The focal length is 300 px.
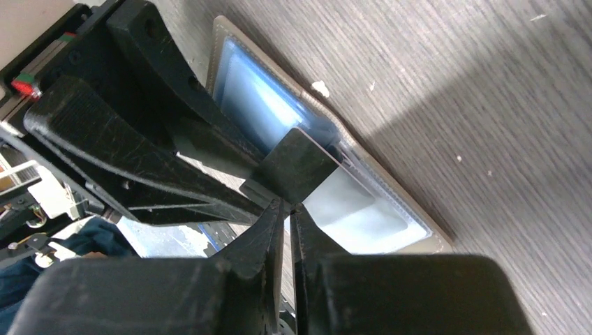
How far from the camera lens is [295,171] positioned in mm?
145

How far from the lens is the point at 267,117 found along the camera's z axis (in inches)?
6.32

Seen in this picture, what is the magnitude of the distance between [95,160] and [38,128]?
0.067 feet

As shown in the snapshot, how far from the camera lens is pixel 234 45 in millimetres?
144

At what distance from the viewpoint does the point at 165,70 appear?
0.139 meters

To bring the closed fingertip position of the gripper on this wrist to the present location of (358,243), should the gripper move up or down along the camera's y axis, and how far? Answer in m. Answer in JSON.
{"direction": "down", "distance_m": 0.024}

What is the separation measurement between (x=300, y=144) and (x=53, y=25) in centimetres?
11.0

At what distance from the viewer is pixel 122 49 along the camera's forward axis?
0.132m

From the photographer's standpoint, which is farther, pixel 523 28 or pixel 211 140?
pixel 211 140

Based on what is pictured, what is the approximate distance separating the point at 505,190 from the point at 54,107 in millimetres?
164

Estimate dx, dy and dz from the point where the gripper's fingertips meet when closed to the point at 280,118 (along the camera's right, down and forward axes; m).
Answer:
(-0.003, -0.045, 0.005)

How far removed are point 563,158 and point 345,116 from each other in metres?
0.081

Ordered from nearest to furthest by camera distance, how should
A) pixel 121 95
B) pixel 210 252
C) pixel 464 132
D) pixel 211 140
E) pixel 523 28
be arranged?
pixel 523 28 < pixel 464 132 < pixel 121 95 < pixel 211 140 < pixel 210 252

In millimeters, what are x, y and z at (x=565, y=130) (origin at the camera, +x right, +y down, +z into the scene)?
(84, -13, 92)

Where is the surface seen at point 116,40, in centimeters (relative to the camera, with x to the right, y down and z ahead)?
(-7.6, -5.7, 12.9)

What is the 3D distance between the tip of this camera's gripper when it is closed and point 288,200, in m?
0.004

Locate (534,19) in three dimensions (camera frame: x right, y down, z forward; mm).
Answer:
(68, -43, 84)

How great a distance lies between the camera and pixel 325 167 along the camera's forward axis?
14.3cm

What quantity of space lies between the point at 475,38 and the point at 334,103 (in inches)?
2.46

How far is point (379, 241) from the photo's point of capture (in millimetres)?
166

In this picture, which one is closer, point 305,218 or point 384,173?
point 305,218

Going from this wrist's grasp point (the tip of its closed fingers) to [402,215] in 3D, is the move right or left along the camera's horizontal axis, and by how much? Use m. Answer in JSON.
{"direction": "right", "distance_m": 0.057}

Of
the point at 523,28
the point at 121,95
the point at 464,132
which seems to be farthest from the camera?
the point at 121,95

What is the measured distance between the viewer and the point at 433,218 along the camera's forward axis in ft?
0.459

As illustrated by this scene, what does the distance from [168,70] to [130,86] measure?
0.071 feet

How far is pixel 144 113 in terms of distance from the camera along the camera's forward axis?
0.520 ft

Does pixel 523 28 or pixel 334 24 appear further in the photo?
pixel 334 24
